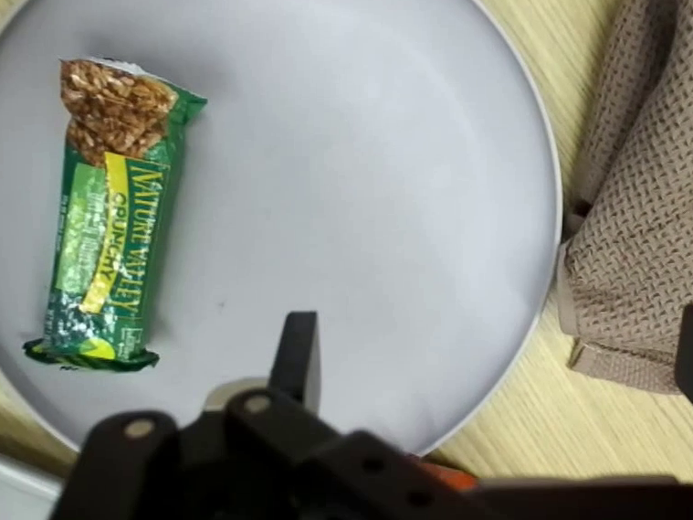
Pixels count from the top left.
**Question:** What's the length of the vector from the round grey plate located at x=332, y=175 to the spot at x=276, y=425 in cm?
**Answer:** About 20.8 cm.

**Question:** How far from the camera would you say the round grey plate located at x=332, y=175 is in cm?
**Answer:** About 30.3 cm.

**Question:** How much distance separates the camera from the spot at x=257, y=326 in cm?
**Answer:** About 31.6 cm.

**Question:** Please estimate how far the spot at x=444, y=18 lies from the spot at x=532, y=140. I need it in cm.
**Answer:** About 6.7 cm.

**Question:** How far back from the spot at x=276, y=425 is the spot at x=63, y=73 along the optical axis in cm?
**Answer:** About 16.2 cm.

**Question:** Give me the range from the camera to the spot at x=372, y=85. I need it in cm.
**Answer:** About 29.6 cm.

